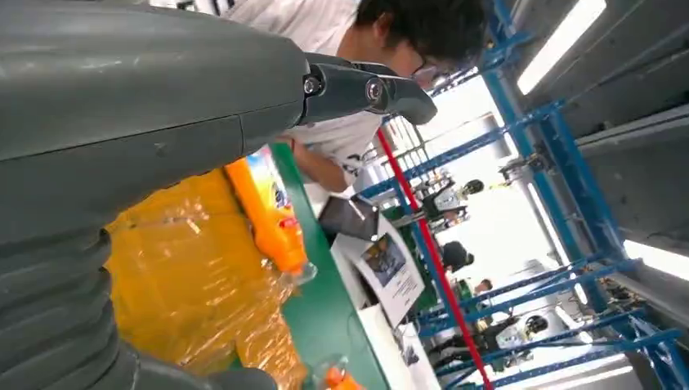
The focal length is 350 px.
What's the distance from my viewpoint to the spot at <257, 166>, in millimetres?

That's 498 millimetres.

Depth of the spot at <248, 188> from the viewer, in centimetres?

48.5 centimetres.

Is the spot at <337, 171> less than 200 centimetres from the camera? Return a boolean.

true

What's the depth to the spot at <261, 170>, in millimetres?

I'd estimate 501 millimetres.

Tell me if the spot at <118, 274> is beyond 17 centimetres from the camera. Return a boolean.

true

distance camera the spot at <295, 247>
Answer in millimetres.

Depth: 525 millimetres.

